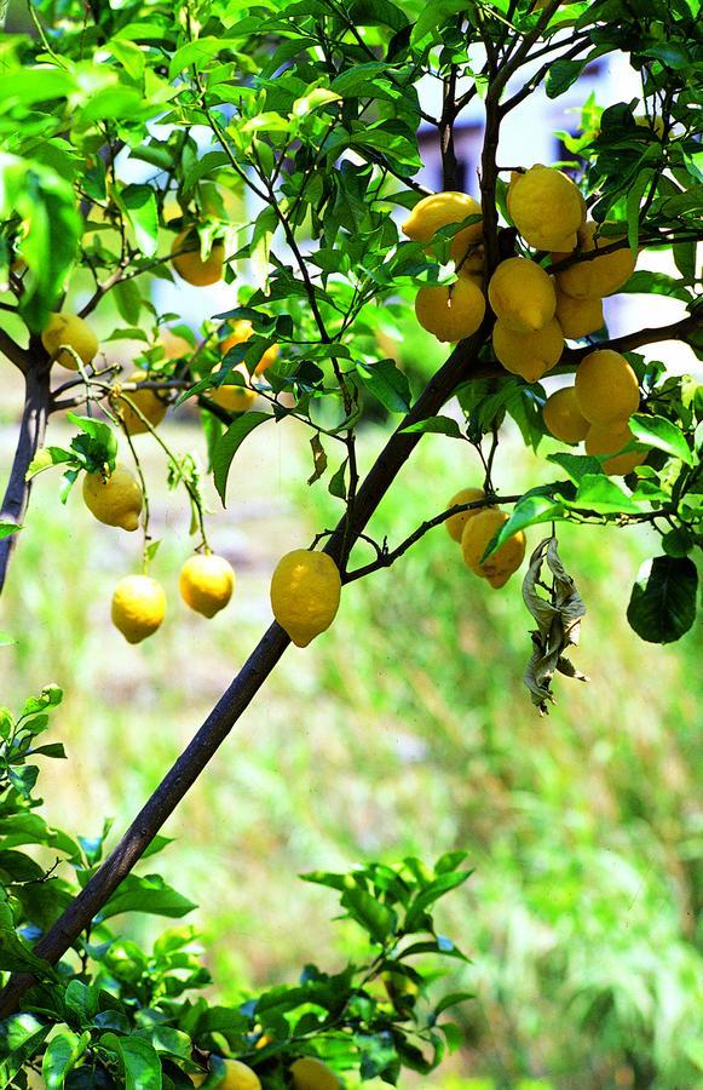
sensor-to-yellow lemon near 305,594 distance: 6ft.
